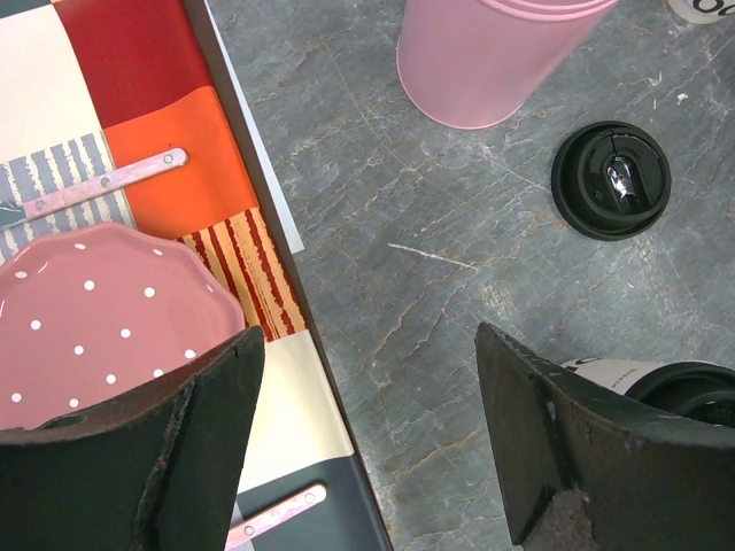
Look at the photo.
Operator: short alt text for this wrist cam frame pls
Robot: Gripper above a tabletop with tableware
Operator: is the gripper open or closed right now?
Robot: The gripper is open.
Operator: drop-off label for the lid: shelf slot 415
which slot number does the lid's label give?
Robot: The label gives shelf slot 415.
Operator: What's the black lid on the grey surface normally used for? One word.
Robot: Covering
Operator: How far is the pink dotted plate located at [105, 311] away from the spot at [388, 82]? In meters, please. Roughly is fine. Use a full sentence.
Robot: In the real scene, the pink dotted plate located at [105, 311] and the spot at [388, 82] are separated by 0.26 metres, point to point.
